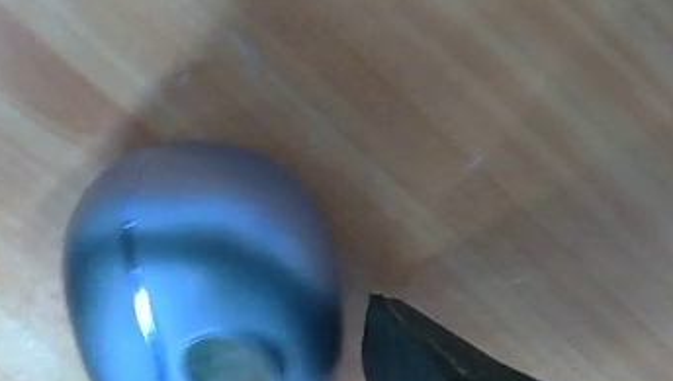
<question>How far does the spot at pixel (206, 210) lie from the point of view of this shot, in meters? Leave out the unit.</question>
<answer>0.125</answer>
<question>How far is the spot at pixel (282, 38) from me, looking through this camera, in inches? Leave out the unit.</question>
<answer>5.3</answer>
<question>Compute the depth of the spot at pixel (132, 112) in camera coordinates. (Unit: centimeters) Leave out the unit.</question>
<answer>14.3</answer>
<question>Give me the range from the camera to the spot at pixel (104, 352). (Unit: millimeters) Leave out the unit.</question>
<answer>131</answer>
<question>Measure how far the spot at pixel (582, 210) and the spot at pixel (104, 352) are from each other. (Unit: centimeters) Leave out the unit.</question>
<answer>8.0</answer>
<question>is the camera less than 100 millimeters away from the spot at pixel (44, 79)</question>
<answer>No.</answer>
